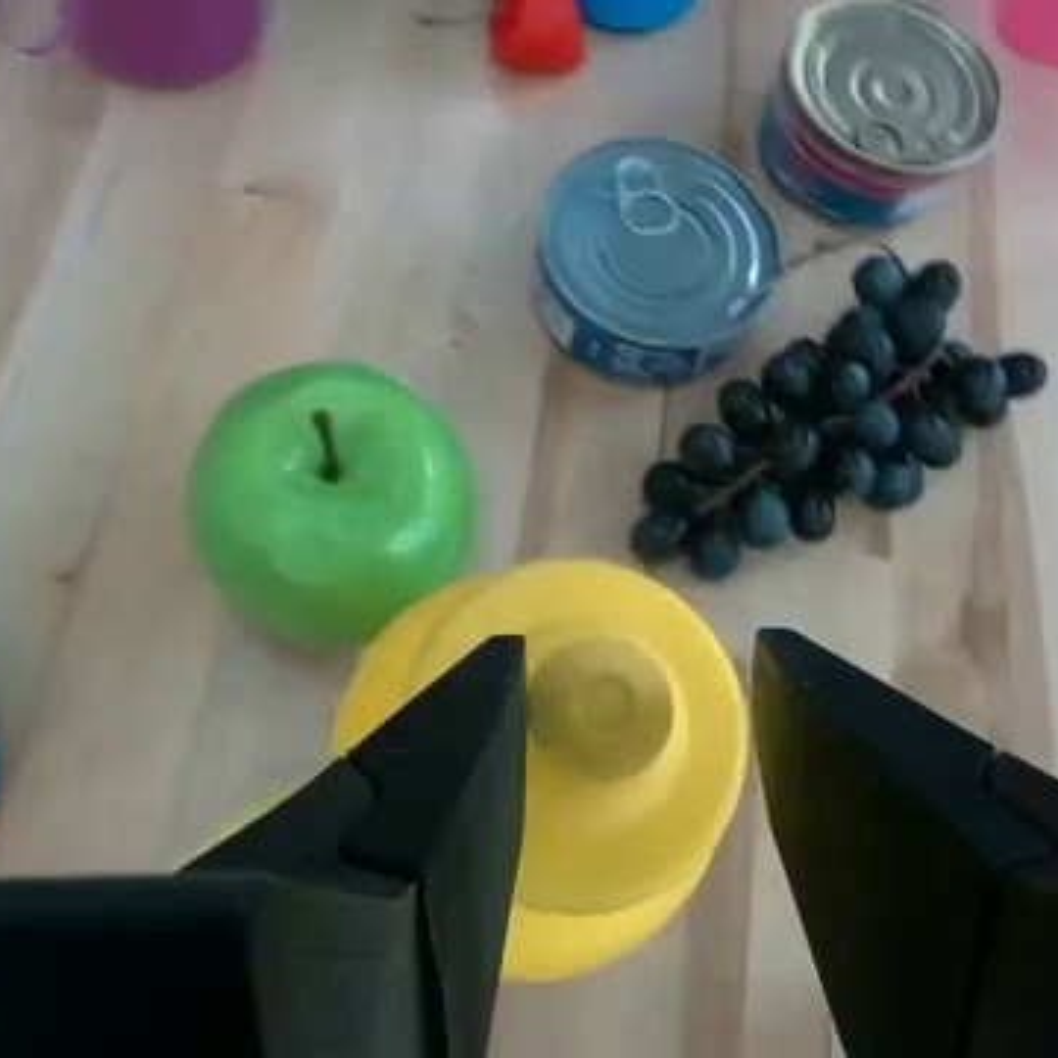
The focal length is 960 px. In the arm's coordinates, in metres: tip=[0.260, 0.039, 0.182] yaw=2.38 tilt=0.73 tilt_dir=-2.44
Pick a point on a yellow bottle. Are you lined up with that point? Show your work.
Yellow bottle: pixel (551, 768)
Spot straight below the gripper: (657, 687)
Error right in the image ≈ -0.012 m
Error up in the image ≈ -0.008 m
Image right, in the arm's axes = (cos(yaw), sin(yaw)) = (cos(2.38), sin(2.38)) = (-0.724, 0.690)
Image up, in the arm's axes = (-sin(yaw), cos(yaw)) = (-0.690, -0.724)
Move = error right · image right + error up · image up = -0.012 · (-0.724, 0.690) + (-0.008) · (-0.690, -0.724) = (0.014, -0.002) m
Target = tip + move = (0.260, 0.039) + (0.014, -0.002) = (0.274, 0.037) m
Length of the move = √(0.014² + (-0.002)²) = 0.014 m
Lined up (within 0.02 m)? 0.014 < 0.02, so yes
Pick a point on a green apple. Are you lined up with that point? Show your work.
Green apple: pixel (333, 504)
Spot straight below the gripper: (657, 687)
Error right in the image ≈ -0.059 m
Error up in the image ≈ 0.071 m
Image right, in the arm's axes = (cos(yaw), sin(yaw)) = (cos(2.38), sin(2.38)) = (-0.724, 0.690)
Image up, in the arm's axes = (-sin(yaw), cos(yaw)) = (-0.690, -0.724)
Move = error right · image right + error up · image up = -0.059 · (-0.724, 0.690) + 0.071 · (-0.690, -0.724) = (-0.006, -0.092) m
Target = tip + move = (0.260, 0.039) + (-0.006, -0.092) = (0.254, -0.053) m
Length of the move = √((-0.006)² + (-0.092)²) = 0.092 m
Lined up (within 0.02 m)? 0.092 ≥ 0.02, so no
